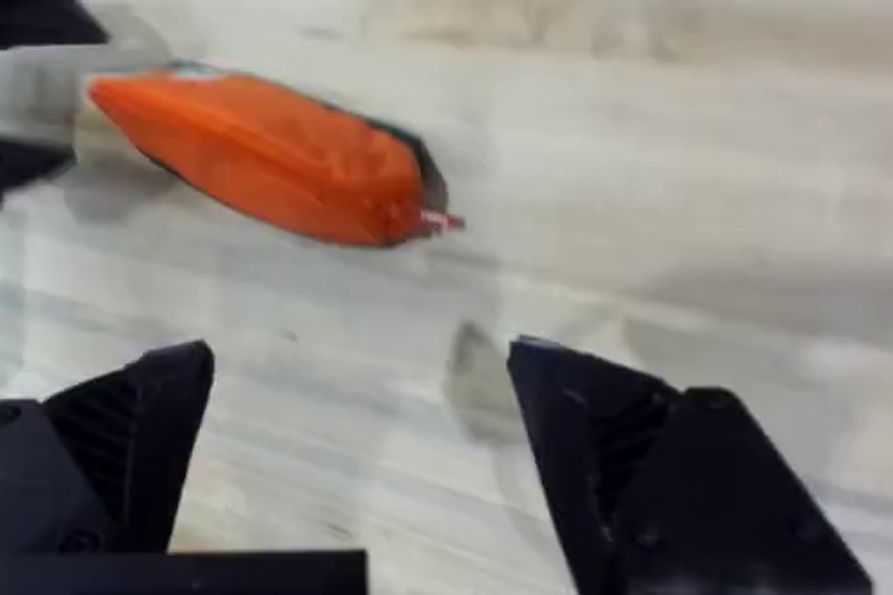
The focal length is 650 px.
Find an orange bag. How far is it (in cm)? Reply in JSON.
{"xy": [307, 168], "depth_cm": 36.7}
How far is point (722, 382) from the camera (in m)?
0.378
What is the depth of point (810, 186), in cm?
36.1
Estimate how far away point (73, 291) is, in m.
0.538
